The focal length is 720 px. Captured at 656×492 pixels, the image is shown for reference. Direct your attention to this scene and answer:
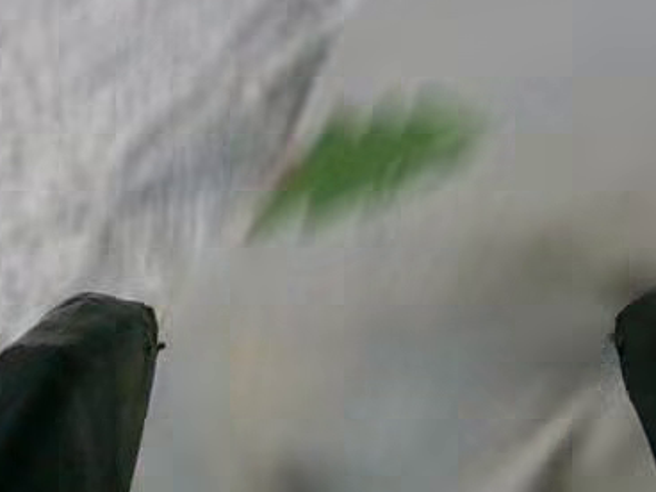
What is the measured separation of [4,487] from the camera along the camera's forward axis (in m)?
0.06

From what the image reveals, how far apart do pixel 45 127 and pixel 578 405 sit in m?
0.34

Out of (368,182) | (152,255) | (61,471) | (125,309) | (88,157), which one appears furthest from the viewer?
(88,157)

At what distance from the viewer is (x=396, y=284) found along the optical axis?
0.11 meters

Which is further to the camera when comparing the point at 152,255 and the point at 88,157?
the point at 88,157

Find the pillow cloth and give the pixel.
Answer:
[576, 205]

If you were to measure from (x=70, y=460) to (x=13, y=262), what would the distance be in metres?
0.26

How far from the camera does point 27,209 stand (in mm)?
332

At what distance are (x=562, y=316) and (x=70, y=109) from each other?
34.0 centimetres

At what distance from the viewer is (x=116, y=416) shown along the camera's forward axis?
86mm

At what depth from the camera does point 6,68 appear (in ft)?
1.40

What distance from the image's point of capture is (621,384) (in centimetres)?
10.4

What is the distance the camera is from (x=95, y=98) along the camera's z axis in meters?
0.40

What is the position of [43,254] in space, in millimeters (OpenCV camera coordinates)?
(-121, 3, 312)

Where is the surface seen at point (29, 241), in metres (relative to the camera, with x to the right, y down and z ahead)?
(-0.129, -0.002, 0.317)

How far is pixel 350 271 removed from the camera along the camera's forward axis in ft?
0.37

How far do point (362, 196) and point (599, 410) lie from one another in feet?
0.16

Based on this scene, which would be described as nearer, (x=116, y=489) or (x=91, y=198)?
(x=116, y=489)
